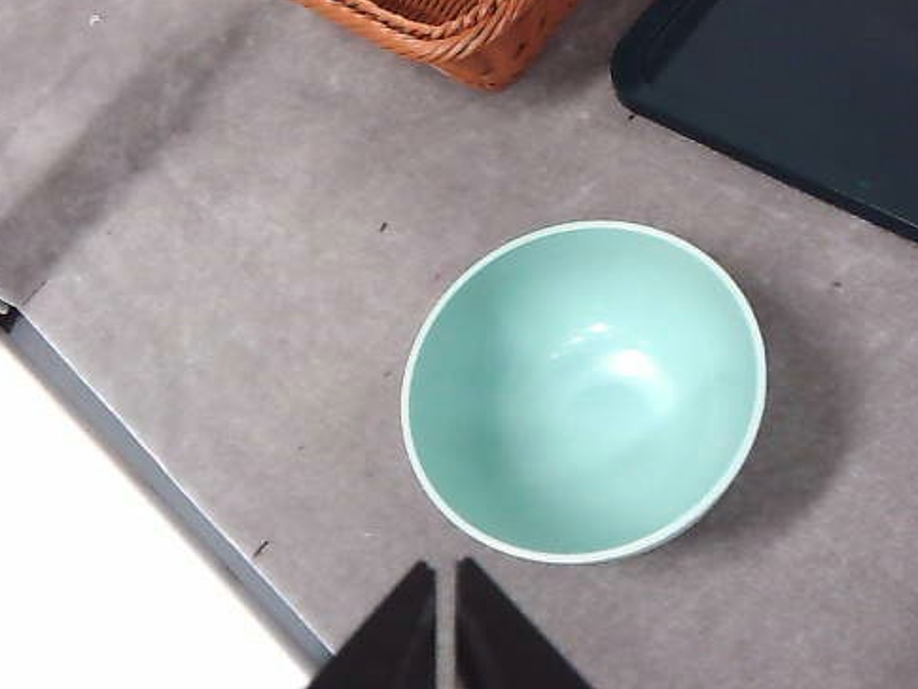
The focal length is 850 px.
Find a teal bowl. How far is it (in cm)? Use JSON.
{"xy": [583, 390], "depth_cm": 32.7}
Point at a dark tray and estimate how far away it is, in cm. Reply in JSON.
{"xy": [852, 63], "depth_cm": 34.4}
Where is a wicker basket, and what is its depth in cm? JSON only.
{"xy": [477, 25], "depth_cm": 34.9}
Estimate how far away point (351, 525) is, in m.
0.35
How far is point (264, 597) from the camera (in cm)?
35.5
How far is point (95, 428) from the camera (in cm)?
42.8
